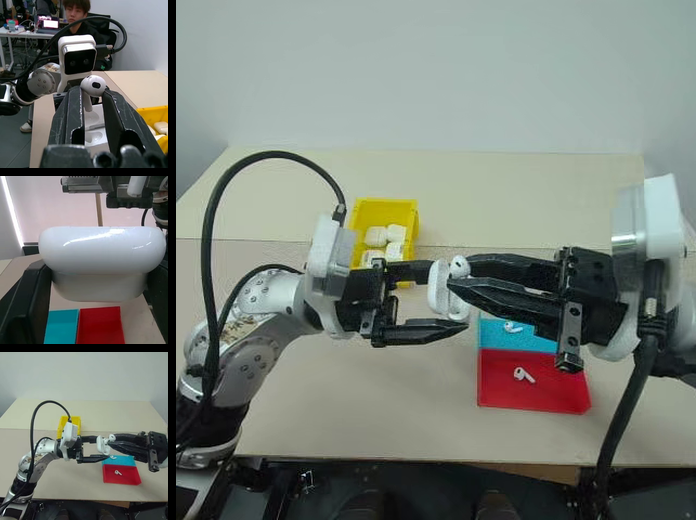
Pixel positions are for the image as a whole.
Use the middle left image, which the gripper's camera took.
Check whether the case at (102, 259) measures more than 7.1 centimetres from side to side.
nope

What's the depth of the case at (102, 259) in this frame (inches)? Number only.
3.0

